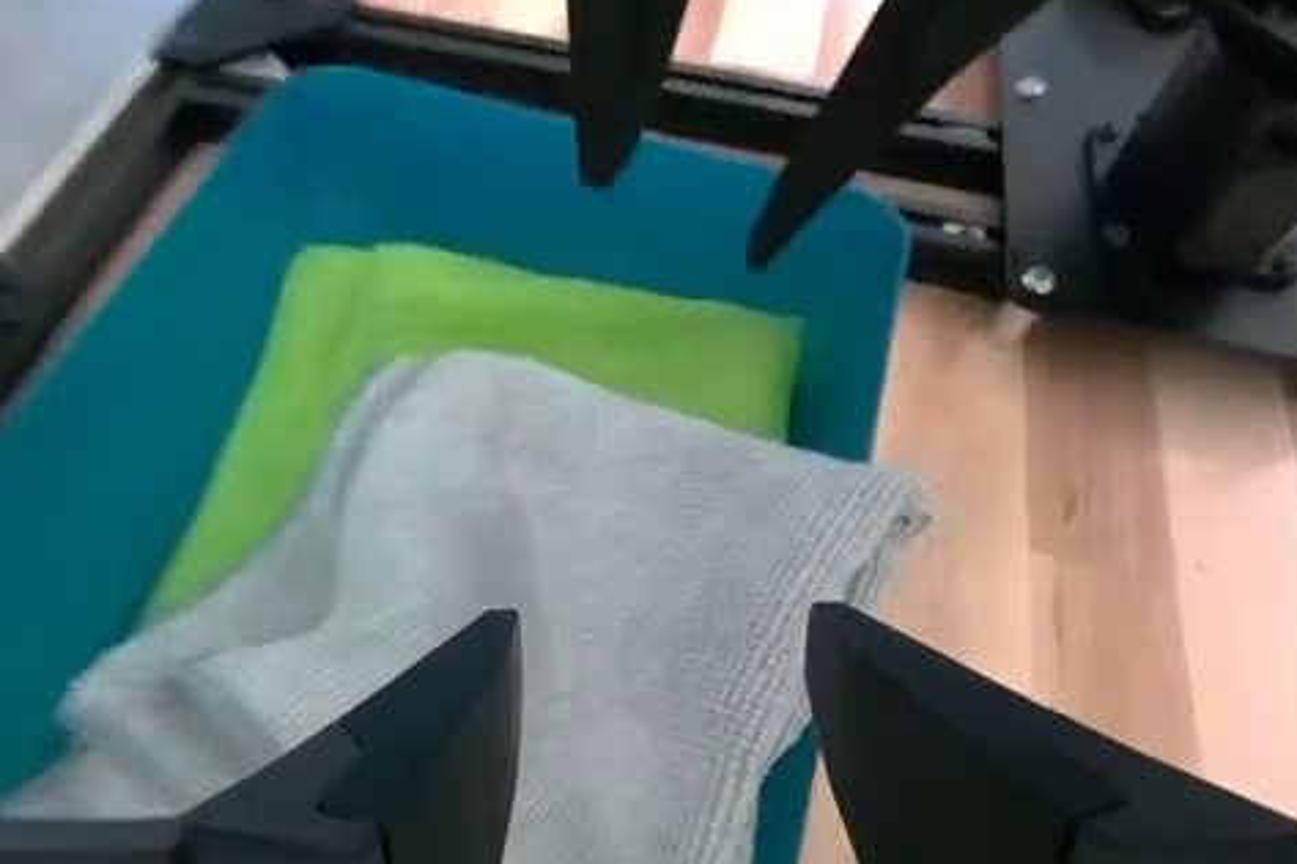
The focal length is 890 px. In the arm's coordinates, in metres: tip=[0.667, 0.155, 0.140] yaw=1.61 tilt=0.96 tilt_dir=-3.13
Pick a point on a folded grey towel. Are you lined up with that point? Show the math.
Folded grey towel: at (599, 563)
Going straight down, the gripper lands at: (624, 803)
Offset right in the picture ~ -0.004 m
Offset up in the picture ~ 0.053 m
Picture right, in the arm's axes = (cos(yaw), sin(yaw)) = (cos(1.61), sin(1.61)) = (-0.039, 0.999)
Picture up, in the arm's axes = (-sin(yaw), cos(yaw)) = (-0.999, -0.039)
Move = offset right * picture right + offset up * picture up = -0.004 * (-0.039, 0.999) + 0.053 * (-0.999, -0.039) = (-0.053, -0.006) m
New position = tip + move = (0.667, 0.155) + (-0.053, -0.006) = (0.614, 0.149) m
Length of the move = sqrt((-0.053)**2 + (-0.006)**2) = 0.053 m
Lined up (within 0.02 m)? 0.053 >= 0.02, so no
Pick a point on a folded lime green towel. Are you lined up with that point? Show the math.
Folded lime green towel: at (514, 316)
Going straight down, the gripper lands at: (624, 803)
Offset right in the picture ~ -0.028 m
Offset up in the picture ~ 0.157 m
Picture right, in the arm's axes = (cos(yaw), sin(yaw)) = (cos(1.61), sin(1.61)) = (-0.039, 0.999)
Picture up, in the arm's axes = (-sin(yaw), cos(yaw)) = (-0.999, -0.039)
Move = offset right * picture right + offset up * picture up = -0.028 * (-0.039, 0.999) + 0.157 * (-0.999, -0.039) = (-0.156, -0.034) m
New position = tip + move = (0.667, 0.155) + (-0.156, -0.034) = (0.511, 0.121) m
Length of the move = sqrt((-0.156)**2 + (-0.034)**2) = 0.160 m
Lined up (within 0.02 m)? 0.160 >= 0.02, so no
